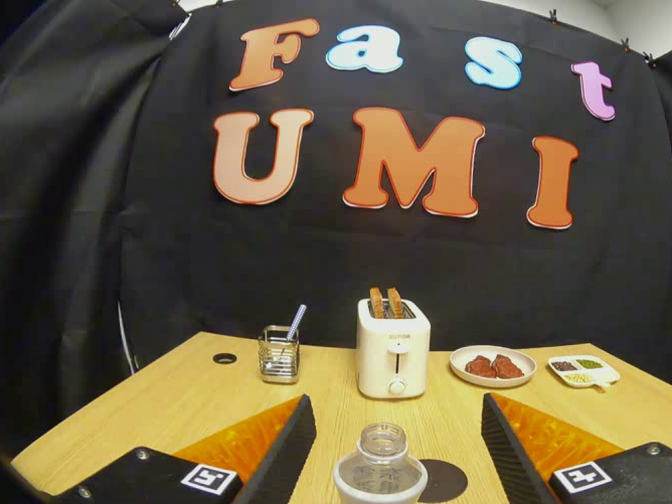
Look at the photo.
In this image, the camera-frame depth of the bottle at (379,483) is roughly 15cm.
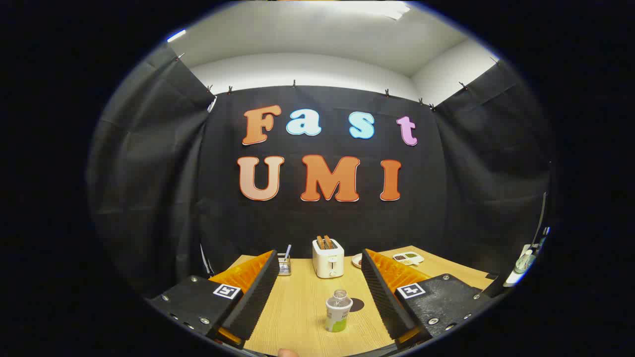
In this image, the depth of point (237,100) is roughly 100cm.
